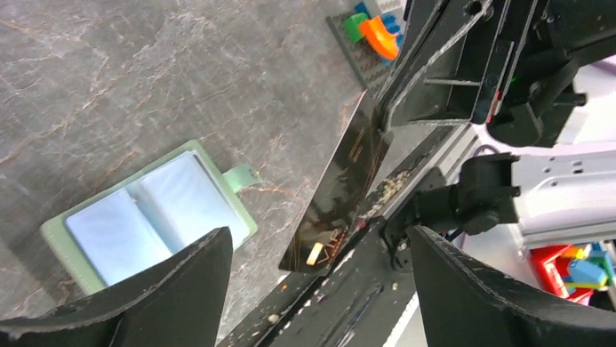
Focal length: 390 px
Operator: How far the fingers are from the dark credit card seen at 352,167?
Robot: Approximately 4.5 centimetres.
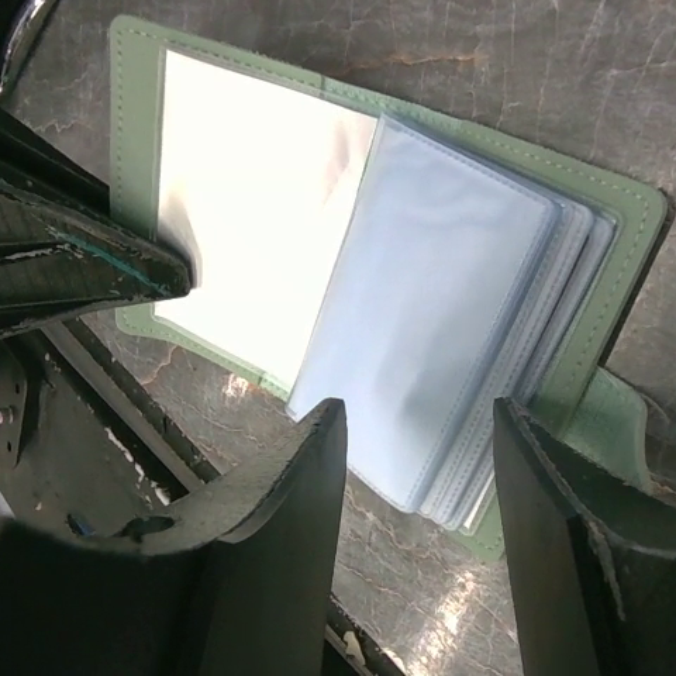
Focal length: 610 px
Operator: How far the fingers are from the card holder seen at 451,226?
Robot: Approximately 4.6 centimetres.
